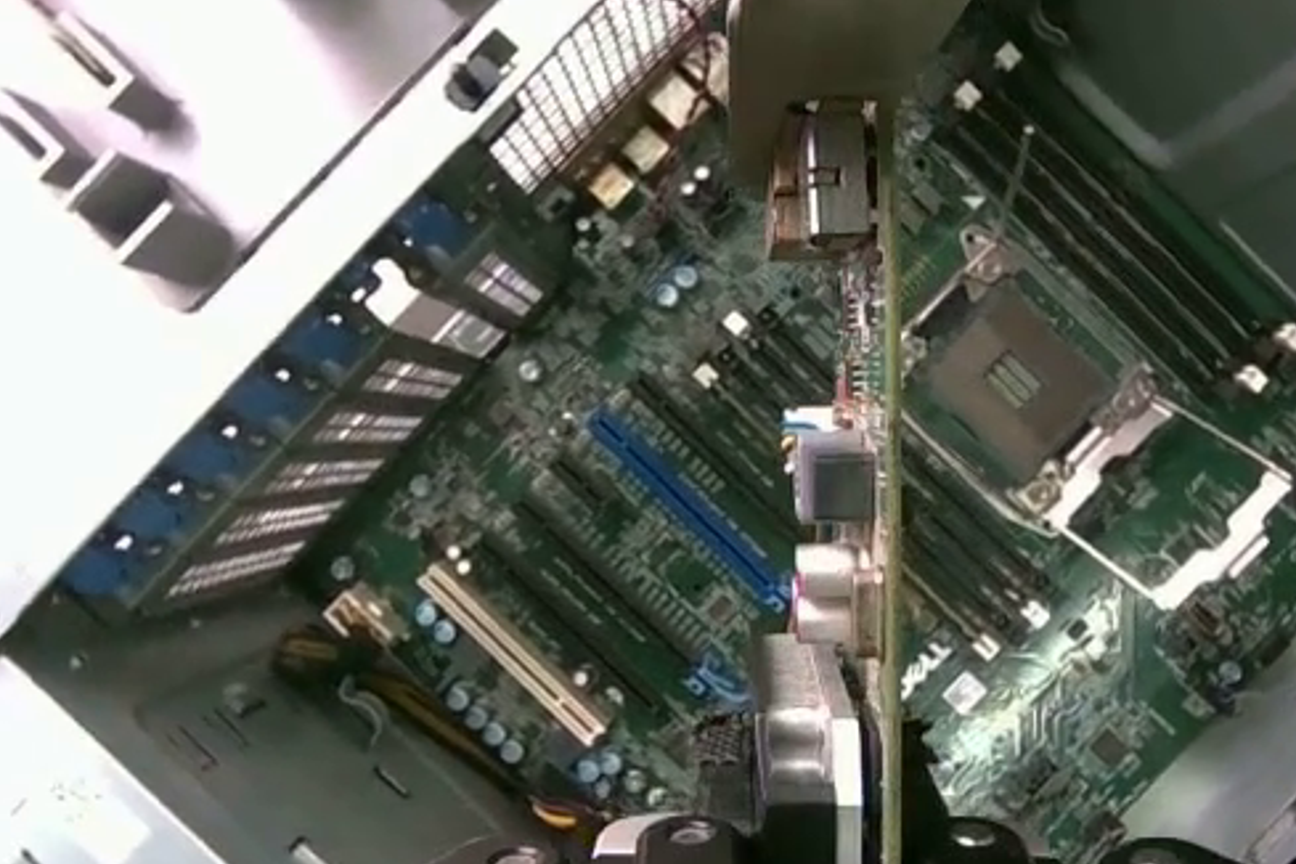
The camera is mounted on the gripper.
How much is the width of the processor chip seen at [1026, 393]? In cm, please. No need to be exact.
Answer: 6
